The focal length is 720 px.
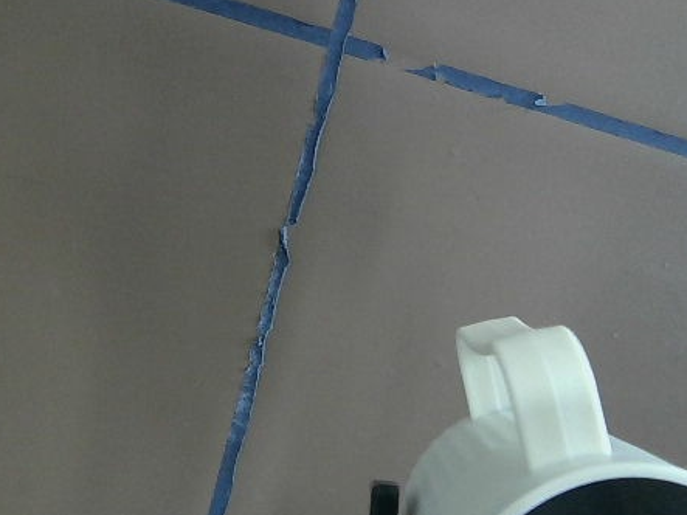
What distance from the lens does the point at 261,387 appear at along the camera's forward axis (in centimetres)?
41.7

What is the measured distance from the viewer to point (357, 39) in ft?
1.302

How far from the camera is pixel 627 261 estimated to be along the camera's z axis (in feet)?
1.438

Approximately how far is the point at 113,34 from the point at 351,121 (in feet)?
0.428

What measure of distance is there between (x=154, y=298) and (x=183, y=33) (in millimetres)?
142

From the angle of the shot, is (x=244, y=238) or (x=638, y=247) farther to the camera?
(x=638, y=247)

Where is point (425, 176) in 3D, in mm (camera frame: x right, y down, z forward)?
(47, -47, 413)

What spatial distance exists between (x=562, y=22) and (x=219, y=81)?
197 millimetres

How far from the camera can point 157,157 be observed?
391 mm

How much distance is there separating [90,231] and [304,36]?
0.155 metres

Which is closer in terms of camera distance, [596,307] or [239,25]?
[239,25]

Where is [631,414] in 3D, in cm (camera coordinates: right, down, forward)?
(18.5, 10.1, 45.4)

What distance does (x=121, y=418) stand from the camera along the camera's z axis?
0.409 metres

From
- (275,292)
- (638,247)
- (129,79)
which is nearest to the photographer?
(129,79)

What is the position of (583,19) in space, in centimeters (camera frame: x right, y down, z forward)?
(13.9, -13.8, 41.3)

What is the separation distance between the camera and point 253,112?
0.395 meters

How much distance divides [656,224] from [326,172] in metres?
0.207

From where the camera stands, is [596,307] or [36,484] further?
[596,307]

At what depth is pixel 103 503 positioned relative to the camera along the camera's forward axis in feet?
1.358

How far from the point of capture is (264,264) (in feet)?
1.337

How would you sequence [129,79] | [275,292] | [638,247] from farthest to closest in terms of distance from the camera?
[638,247]
[275,292]
[129,79]

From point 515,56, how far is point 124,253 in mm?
244

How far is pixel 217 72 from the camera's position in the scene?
0.390 m
